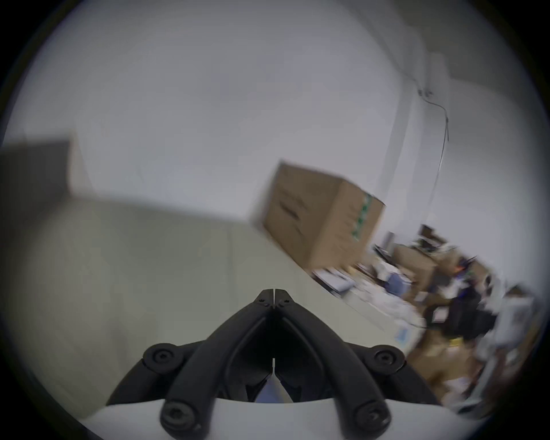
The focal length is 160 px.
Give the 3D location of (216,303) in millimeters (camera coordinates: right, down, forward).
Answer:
(-185, 259, 444)

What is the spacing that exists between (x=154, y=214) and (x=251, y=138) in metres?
0.797

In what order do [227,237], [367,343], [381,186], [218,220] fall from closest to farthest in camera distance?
[367,343] → [227,237] → [218,220] → [381,186]

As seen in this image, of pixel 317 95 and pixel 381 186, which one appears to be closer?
pixel 317 95

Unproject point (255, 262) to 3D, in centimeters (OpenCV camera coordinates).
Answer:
(-9.8, 20.3, 77.5)

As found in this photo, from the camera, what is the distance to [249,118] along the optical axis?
928 millimetres

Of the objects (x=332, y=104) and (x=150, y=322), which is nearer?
(x=150, y=322)

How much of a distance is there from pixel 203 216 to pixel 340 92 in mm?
1588

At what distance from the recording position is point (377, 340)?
0.417 m

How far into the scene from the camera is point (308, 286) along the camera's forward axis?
713 millimetres

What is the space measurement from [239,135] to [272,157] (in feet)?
0.953

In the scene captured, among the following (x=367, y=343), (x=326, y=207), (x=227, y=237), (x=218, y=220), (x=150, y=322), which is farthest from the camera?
(x=218, y=220)

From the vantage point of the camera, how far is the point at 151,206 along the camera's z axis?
840mm

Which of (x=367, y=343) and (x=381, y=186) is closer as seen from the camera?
(x=367, y=343)

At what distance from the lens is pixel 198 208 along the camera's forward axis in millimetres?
1007

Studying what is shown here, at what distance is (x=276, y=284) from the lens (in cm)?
65.1

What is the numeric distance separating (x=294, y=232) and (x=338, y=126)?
1.080 m

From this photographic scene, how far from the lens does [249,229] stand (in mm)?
1180

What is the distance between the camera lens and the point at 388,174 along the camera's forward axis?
1.818 meters

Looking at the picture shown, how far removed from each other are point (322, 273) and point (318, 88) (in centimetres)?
139.0

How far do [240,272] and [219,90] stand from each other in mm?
1051

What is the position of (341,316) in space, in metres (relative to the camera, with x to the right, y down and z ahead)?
(0.263, 0.384, 0.545)

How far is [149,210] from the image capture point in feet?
2.746
